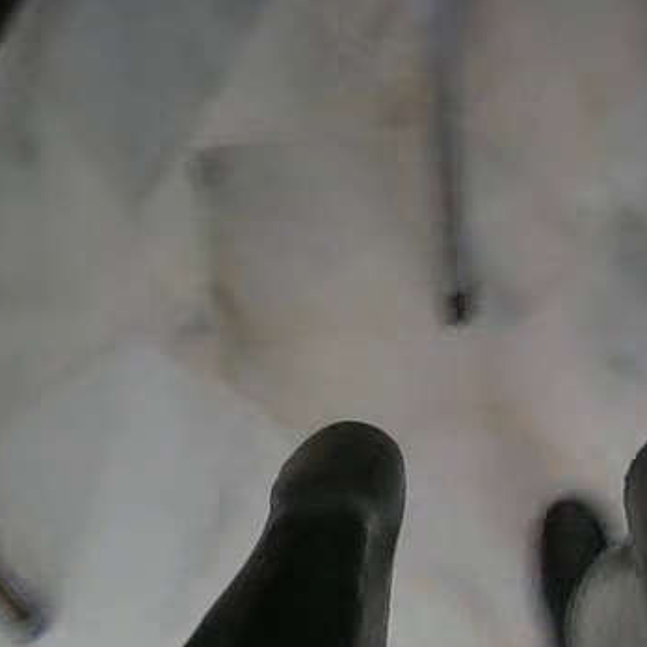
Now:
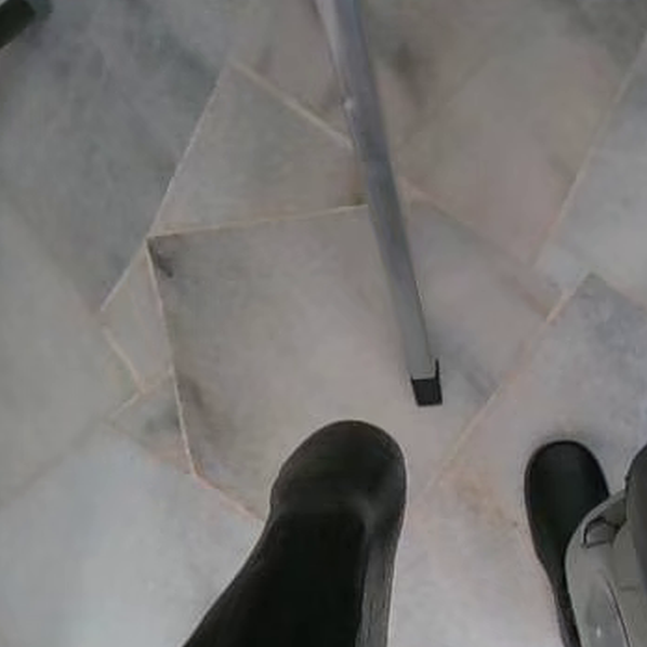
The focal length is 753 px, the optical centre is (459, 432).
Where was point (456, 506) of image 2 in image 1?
[482, 425]
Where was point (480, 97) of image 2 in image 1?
[525, 32]
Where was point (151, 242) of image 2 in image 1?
[194, 152]
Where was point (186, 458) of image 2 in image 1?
[215, 365]
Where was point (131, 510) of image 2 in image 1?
[154, 414]
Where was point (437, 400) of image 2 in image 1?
[468, 318]
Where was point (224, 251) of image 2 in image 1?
[266, 165]
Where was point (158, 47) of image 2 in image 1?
out of view
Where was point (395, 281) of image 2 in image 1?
[444, 176]
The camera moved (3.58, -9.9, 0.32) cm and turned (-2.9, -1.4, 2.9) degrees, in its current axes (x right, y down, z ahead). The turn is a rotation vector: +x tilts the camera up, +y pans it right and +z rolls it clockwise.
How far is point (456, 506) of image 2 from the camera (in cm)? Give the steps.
In image 1: (482, 425)
Lens distortion: small
Without the rotation = (482, 425) rotated by (2.9, 1.4, -2.9) degrees = (499, 385)
Parallax in y = 385 - 506 = -121 px
Pixels from centre = 385 - 432 = -47 px
Depth = (focal length * move down - pixels from centre * move ahead) / parallax = (753 * (-9.9) - (-47) * 0.32) / (-121) = (-7454.7 - (-15.04)) / (-121) = -7439.66 / (-121) = 61.5 cm
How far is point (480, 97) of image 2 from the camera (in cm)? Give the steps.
In image 1: (525, 32)
Lens distortion: small
Without the rotation = (525, 32) rotated by (2.9, 1.4, -2.9) degrees = (524, -23)
Parallax in y = -23 - 97 = -120 px
Pixels from centre = -23 - 432 = -455 px
Depth = (focal length * move down - pixels from centre * move ahead) / parallax = (753 * (-9.9) - (-455) * 0.32) / (-120) = (-7454.7 - (-145.6)) / (-120) = -7309.1 / (-120) = 60.9 cm
